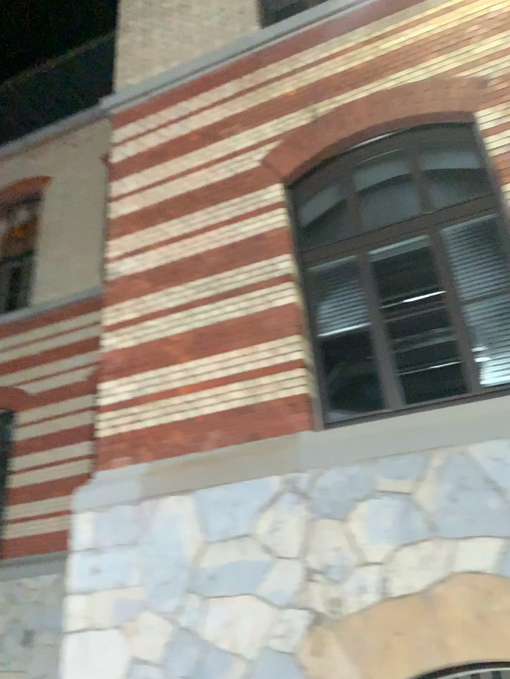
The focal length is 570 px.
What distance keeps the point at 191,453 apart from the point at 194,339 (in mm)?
999

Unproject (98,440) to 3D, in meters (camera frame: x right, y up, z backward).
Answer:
(-1.34, -0.93, -4.89)

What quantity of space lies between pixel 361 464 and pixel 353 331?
3.96ft

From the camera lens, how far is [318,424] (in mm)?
4211

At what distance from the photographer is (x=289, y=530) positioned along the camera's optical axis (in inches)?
148

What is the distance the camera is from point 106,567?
4.21m

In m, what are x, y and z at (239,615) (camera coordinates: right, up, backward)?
(-0.10, -1.83, -3.67)

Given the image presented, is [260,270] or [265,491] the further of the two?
[260,270]

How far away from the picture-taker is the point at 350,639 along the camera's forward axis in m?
3.35

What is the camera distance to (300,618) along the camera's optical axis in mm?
3512

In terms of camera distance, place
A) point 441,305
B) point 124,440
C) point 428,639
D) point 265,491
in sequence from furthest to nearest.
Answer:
point 124,440 → point 441,305 → point 265,491 → point 428,639

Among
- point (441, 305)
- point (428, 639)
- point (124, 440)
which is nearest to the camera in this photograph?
point (428, 639)

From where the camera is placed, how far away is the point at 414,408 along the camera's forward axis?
411cm

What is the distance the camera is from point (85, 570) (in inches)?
168

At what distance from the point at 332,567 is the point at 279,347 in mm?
1684

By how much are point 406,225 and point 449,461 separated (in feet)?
6.92

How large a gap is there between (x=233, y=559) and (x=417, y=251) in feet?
9.05

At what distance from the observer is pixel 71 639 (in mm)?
4117

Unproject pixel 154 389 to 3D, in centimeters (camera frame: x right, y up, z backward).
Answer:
(-85, -49, -483)

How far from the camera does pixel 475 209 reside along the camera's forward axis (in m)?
4.55

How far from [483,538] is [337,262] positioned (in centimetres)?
247

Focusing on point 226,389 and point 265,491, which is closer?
point 265,491
